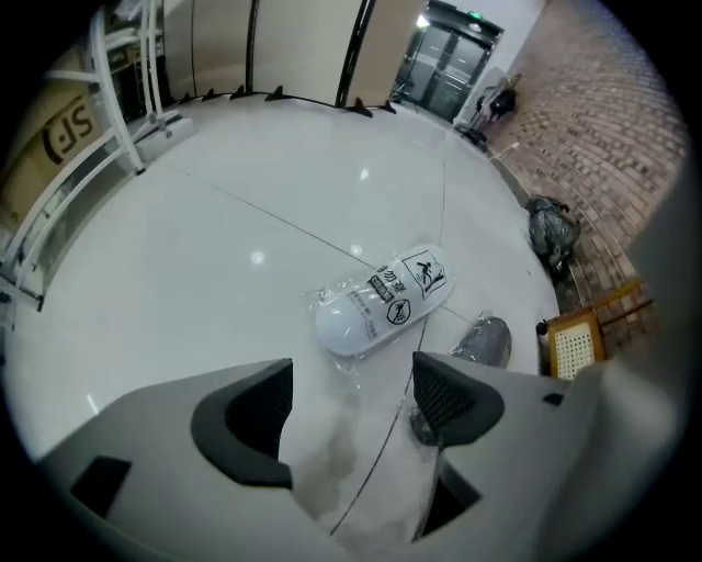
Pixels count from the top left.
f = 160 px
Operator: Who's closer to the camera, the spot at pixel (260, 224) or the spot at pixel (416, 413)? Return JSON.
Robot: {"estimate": "spot at pixel (416, 413)"}
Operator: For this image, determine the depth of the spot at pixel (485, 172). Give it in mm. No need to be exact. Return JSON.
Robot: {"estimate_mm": 994}
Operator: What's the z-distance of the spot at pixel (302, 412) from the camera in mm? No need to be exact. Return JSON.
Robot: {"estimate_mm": 192}
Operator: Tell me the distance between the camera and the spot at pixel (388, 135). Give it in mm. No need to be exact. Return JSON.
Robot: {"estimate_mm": 760}
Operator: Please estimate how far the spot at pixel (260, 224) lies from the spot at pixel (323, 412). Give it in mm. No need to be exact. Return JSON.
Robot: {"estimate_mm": 351}
